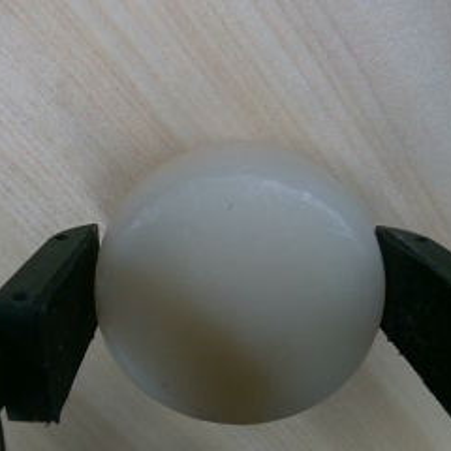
(1) For a 100 mm opening, is the white egg-like ball at pixel (x=241, y=273) narrow enough?
Solution: yes
